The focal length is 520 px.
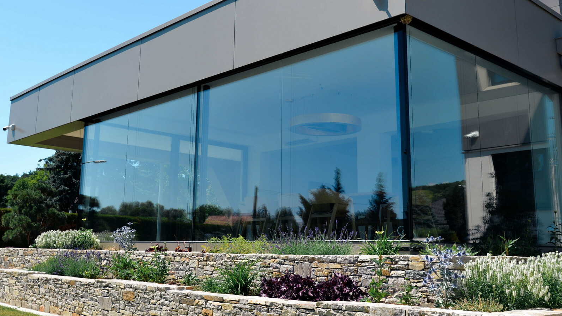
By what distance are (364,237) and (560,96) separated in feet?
18.6

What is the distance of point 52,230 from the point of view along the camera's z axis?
14.8 meters

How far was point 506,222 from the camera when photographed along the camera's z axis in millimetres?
8492

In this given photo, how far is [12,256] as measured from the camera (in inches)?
493

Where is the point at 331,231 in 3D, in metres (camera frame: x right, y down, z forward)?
(0.73, 1.07, 7.68)

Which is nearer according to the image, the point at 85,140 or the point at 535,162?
the point at 535,162

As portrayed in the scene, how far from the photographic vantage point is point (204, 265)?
25.6 feet

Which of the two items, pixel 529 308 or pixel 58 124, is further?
pixel 58 124

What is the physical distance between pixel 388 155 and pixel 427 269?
2.06m

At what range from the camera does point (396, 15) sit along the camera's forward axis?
22.6ft

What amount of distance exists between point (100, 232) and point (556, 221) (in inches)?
400

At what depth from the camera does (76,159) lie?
151ft

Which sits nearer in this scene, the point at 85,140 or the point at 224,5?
the point at 224,5

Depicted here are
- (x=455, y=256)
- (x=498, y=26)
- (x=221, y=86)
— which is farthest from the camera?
(x=221, y=86)

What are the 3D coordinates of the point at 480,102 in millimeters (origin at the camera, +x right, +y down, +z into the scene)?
(3132, -879, 8251)

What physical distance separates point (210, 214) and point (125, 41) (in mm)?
4992

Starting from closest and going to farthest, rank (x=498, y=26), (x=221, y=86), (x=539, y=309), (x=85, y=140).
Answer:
(x=539, y=309)
(x=498, y=26)
(x=221, y=86)
(x=85, y=140)

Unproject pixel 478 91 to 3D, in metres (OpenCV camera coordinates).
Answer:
(3.09, -1.06, 8.23)

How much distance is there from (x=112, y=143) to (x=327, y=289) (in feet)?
29.0

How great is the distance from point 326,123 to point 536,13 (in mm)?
4440

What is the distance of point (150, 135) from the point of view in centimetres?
1178

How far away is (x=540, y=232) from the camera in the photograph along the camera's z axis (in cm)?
917

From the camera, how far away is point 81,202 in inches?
553
